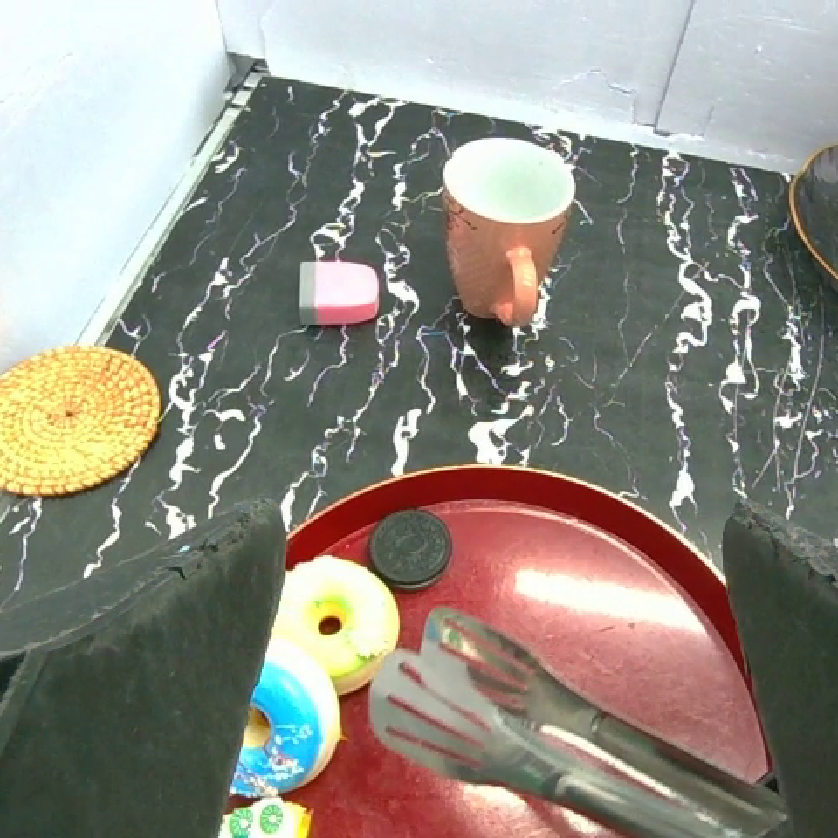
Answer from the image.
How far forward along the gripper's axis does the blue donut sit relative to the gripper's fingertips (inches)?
0.5 in
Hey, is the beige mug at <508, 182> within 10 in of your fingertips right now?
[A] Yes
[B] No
B
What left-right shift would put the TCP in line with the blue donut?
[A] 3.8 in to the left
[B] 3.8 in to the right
A
